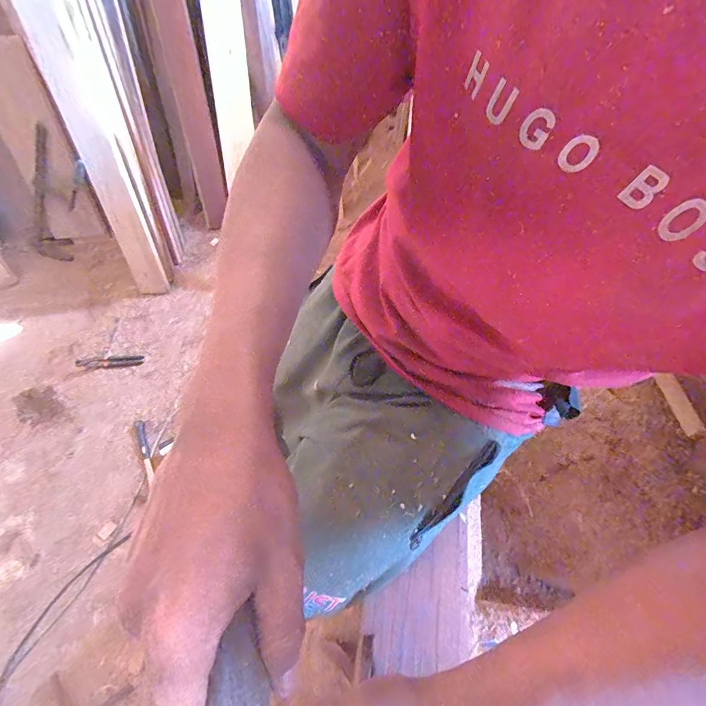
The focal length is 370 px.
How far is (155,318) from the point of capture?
4.816 feet

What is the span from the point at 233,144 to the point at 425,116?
108.7 centimetres

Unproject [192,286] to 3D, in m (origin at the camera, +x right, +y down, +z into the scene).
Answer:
(-0.671, -0.280, 1.540)

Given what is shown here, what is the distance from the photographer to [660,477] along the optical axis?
2.839 ft

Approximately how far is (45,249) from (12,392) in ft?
2.61

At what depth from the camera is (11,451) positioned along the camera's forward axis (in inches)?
50.29

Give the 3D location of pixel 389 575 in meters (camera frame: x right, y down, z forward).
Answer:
(0.041, 0.252, 0.415)

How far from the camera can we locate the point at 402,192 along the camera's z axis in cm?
34.7

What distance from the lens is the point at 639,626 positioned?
24.4 cm

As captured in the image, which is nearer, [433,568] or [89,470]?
[433,568]

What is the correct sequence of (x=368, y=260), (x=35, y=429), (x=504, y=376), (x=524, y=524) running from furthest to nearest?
1. (x=35, y=429)
2. (x=524, y=524)
3. (x=368, y=260)
4. (x=504, y=376)

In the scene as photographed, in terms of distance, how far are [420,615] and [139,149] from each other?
1.58 metres

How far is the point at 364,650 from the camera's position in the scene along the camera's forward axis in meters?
0.40

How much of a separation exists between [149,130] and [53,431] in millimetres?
1124

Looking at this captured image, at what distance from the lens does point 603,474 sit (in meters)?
0.90

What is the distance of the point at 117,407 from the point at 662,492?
1624 mm

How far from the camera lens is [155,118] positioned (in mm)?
1334

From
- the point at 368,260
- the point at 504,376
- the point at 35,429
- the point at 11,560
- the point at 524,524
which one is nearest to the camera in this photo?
the point at 504,376

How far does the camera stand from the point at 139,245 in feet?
4.86

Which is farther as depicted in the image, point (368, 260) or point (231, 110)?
point (231, 110)

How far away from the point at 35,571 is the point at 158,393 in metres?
0.62

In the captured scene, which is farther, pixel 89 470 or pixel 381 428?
pixel 89 470

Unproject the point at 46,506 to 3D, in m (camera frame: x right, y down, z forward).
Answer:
(-1.009, 0.505, 1.207)
